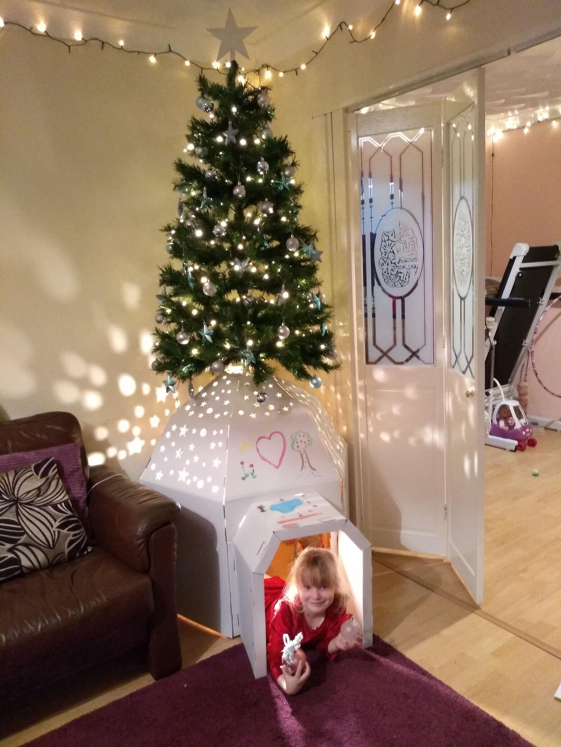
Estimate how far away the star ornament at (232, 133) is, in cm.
218.9
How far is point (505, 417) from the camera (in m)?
4.578
